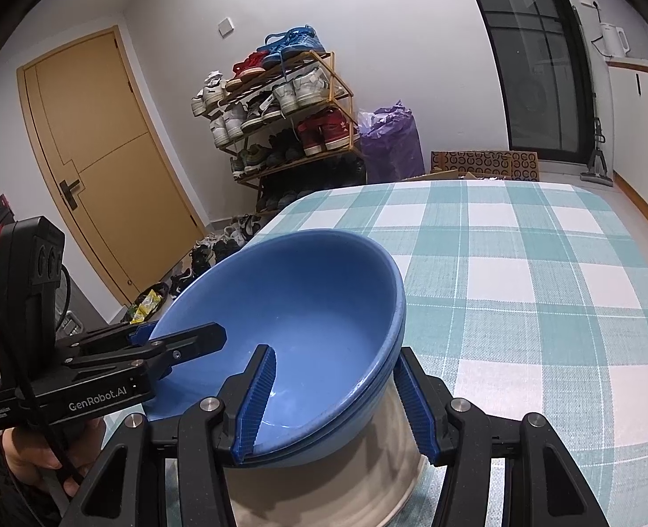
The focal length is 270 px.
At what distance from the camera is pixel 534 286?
224 millimetres

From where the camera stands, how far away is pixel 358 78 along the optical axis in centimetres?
98.5

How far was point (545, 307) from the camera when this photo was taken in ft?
0.655

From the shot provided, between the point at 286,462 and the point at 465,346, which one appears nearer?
the point at 286,462

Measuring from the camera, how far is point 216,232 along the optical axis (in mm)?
2139

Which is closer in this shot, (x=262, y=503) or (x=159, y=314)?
(x=262, y=503)

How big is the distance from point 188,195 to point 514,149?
240.9 cm

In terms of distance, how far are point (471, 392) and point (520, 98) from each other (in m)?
1.853

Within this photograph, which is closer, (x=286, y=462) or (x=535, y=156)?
(x=286, y=462)

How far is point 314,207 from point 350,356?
443 mm

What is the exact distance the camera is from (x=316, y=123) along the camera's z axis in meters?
0.976

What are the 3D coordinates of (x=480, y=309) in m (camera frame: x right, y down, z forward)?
(0.153, 0.043, 0.231)

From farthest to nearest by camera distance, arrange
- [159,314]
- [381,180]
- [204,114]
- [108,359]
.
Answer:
1. [204,114]
2. [381,180]
3. [159,314]
4. [108,359]

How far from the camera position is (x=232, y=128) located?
107.2cm

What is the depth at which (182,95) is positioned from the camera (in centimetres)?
141.1

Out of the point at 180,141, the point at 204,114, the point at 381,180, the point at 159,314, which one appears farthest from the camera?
the point at 180,141

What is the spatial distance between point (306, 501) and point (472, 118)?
4.144ft

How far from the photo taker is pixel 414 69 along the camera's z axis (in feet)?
2.848

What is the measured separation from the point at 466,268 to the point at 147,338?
325mm

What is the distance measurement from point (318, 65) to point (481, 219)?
0.910 meters

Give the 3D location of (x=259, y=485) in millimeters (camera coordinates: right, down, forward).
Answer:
(-50, 160, 145)

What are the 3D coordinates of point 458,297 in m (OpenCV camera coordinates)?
(0.138, 0.033, 0.254)

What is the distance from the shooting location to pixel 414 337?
0.236 m
